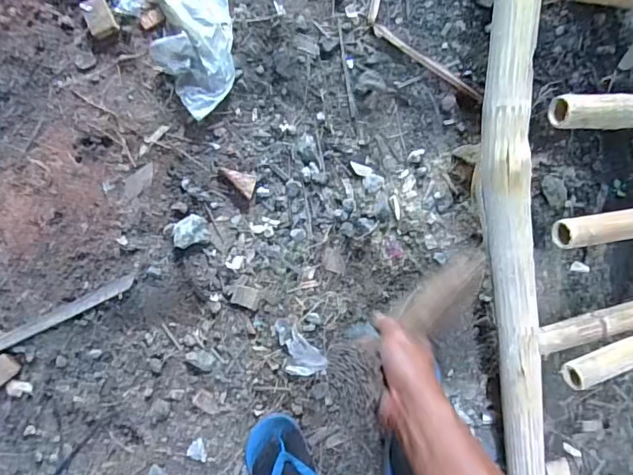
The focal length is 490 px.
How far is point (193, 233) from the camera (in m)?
0.802
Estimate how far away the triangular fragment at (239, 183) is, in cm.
83.2
